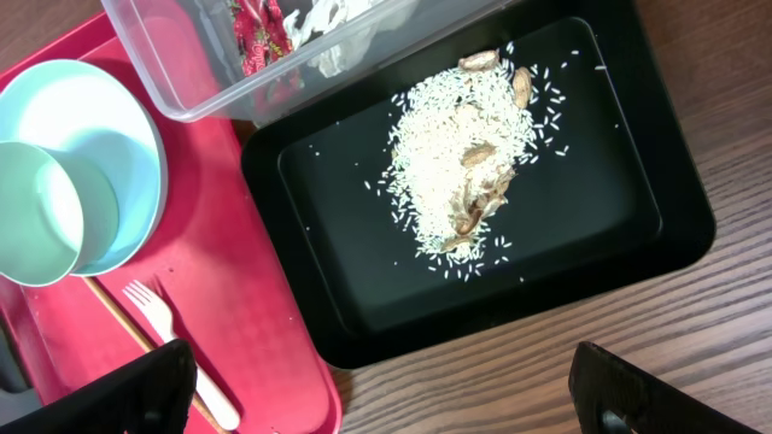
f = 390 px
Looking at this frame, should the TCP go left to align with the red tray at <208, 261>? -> yes
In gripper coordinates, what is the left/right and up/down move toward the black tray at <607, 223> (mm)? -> 157 mm right, 47 mm down
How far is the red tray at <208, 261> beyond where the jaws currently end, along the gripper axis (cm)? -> 22 cm
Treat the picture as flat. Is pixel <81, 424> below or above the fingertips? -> below
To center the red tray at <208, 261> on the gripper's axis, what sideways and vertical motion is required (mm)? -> 153 mm left, 105 mm down
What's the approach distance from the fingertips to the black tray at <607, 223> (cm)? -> 18 cm
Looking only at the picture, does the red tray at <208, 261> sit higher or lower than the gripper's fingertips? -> higher
